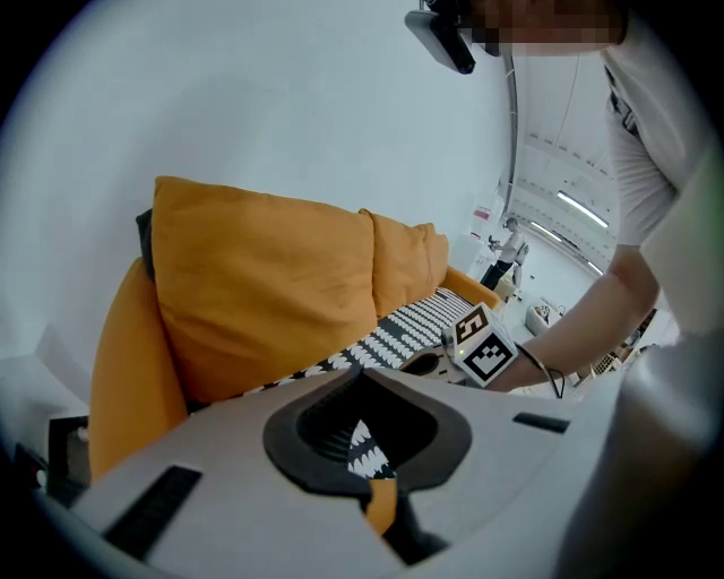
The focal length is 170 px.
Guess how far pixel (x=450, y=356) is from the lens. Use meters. ~0.21 meters
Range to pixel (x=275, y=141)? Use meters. ~0.31 meters
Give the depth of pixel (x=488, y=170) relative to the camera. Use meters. ~1.38 meters
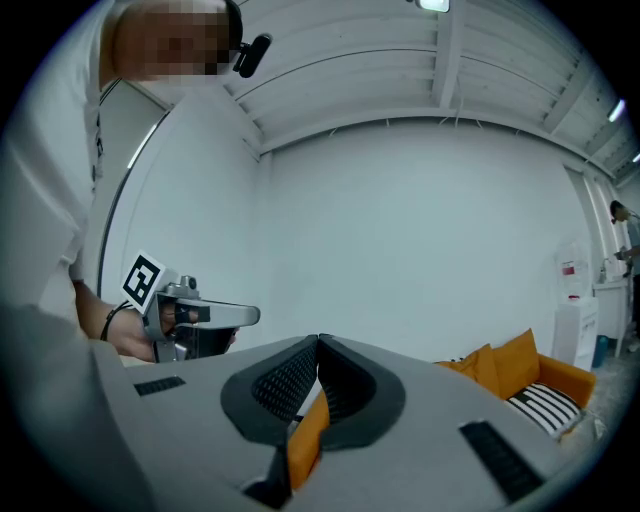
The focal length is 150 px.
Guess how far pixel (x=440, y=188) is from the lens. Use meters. ~0.89 meters
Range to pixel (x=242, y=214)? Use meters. ~1.13 meters
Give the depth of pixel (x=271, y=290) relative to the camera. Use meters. ~1.12 meters
